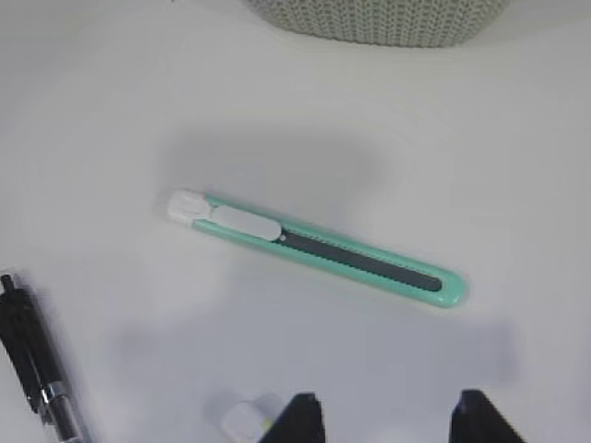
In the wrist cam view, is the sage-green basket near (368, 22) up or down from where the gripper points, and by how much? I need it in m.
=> up: 0.063
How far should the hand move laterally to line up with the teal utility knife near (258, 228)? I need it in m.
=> left: 0.049
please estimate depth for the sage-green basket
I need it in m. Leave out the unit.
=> 0.272
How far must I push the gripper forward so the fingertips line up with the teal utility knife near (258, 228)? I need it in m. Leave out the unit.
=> 0.145
